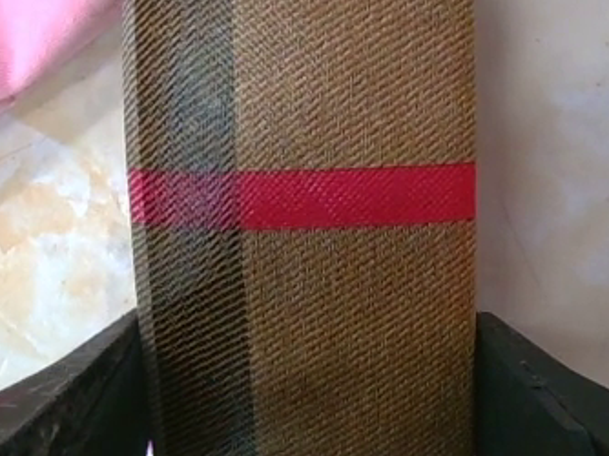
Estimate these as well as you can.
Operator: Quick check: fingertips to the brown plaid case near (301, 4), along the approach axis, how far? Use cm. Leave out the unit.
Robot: 1.7
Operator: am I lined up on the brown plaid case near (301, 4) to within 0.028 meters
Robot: no
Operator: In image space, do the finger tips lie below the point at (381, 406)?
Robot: no
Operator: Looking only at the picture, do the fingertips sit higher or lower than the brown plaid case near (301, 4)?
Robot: lower
